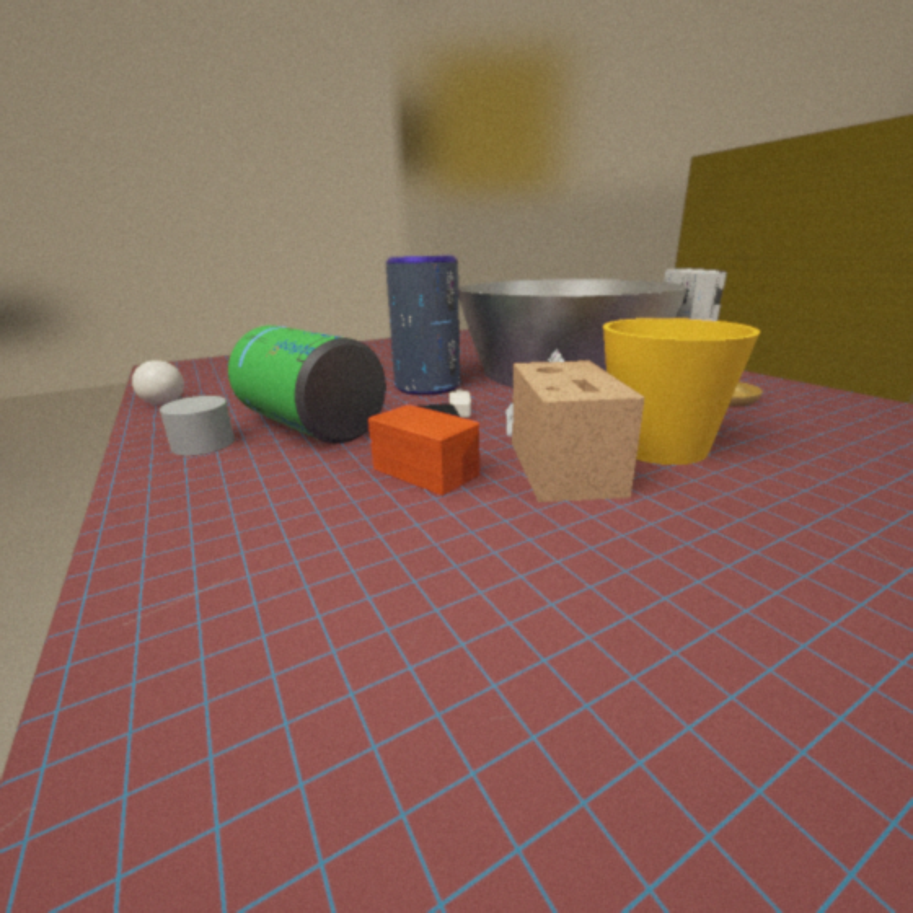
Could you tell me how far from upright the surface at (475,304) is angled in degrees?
Approx. 14°
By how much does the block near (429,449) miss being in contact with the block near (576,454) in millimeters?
Approx. 28 mm
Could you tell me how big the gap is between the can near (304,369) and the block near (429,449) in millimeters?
Approx. 47 mm
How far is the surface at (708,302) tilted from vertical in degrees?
Approx. 0°
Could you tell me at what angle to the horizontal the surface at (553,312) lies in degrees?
Approx. 76°
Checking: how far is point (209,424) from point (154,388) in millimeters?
Approx. 140 mm
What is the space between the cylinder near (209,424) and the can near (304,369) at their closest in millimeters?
Approx. 16 mm
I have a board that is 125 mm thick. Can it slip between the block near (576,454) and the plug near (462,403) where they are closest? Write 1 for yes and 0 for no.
0
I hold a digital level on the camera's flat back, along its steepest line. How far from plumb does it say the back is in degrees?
Approx. 23°
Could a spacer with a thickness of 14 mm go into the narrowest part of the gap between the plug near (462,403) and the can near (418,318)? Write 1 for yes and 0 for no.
1
